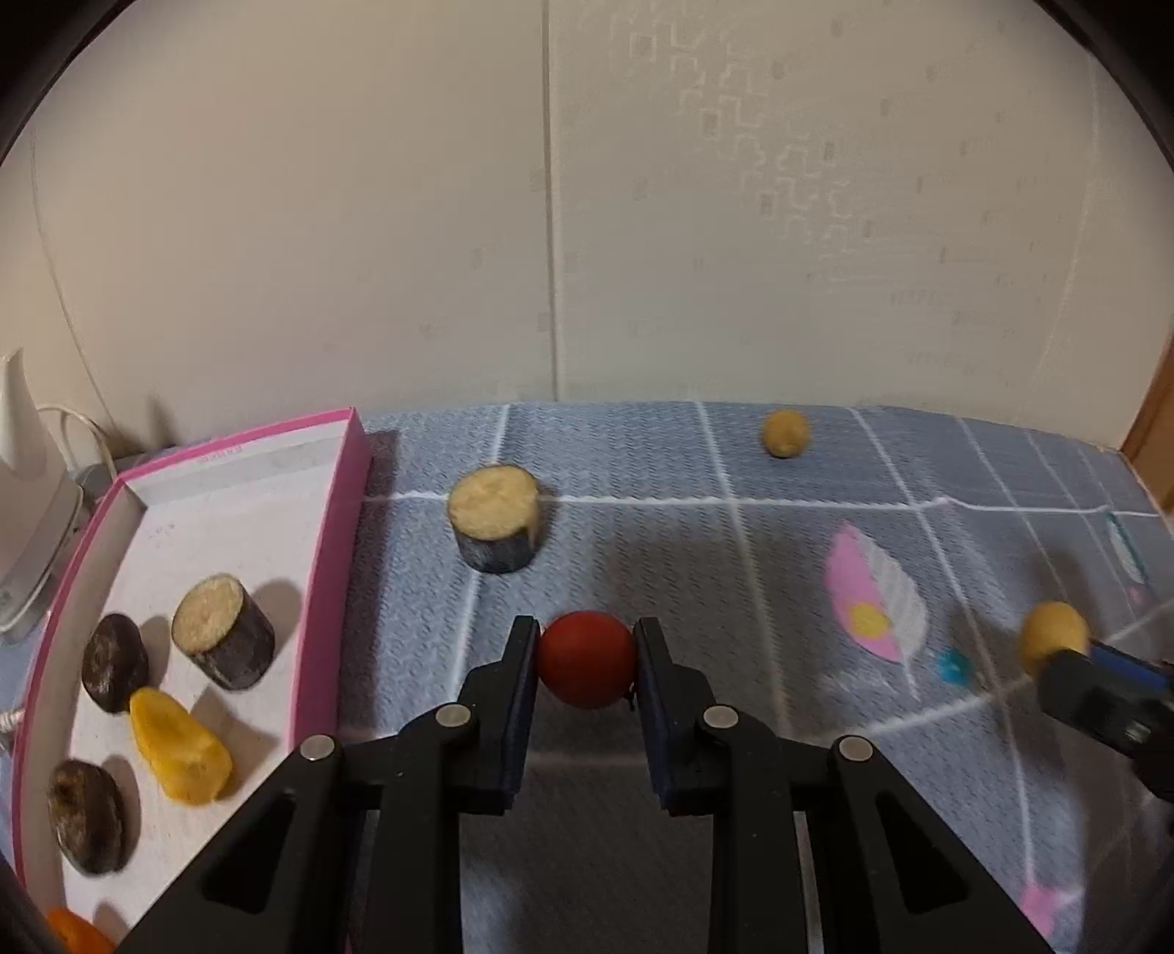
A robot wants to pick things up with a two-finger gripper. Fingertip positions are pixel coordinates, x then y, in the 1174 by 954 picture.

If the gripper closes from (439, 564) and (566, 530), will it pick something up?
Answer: Yes

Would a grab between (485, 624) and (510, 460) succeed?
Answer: Yes

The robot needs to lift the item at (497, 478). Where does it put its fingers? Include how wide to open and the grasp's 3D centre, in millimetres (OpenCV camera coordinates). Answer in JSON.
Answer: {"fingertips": [[429, 546], [568, 516]], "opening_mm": 55, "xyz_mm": [-32, 8, 169]}

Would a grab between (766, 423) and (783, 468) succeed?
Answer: Yes

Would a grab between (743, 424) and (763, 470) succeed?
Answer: No

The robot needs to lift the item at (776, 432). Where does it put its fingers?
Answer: [[734, 438], [827, 453]]

